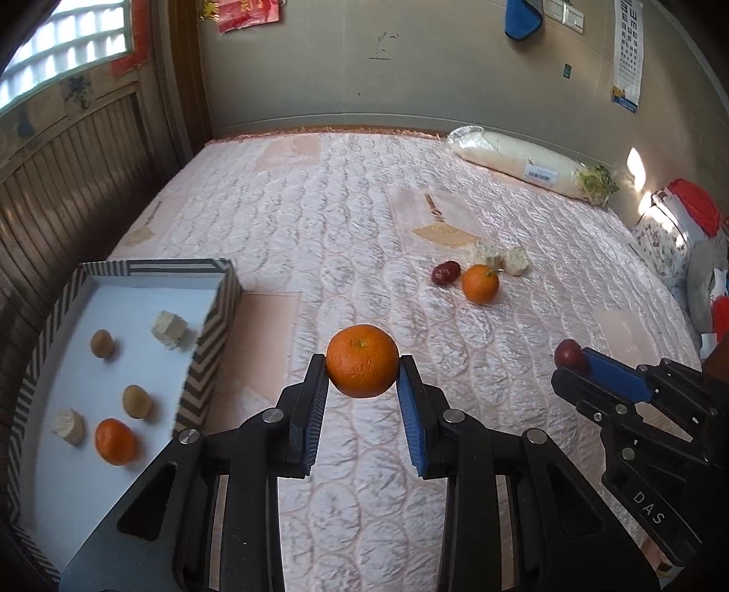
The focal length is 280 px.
**Question:** The tangerine width? Use a full sentence.
**Answer:** The physical width of the tangerine comes out to 1.2 inches.

**Question:** the depth at the tangerine? Use a full sentence.
**Answer:** Seen from the camera, the tangerine lies at a depth of 4.1 inches.

**Question:** Guess how far the striped box is from the lens. Use a full sentence.
**Answer:** Seen from the camera, the striped box lies at a depth of 6.4 inches.

**Question:** Please determine how far apart the tangerine at (x=362, y=361) and the striped box at (x=207, y=360) are. Use a full sentence.
**Answer:** The tangerine and the striped box sit about 4.7 inches from each other.

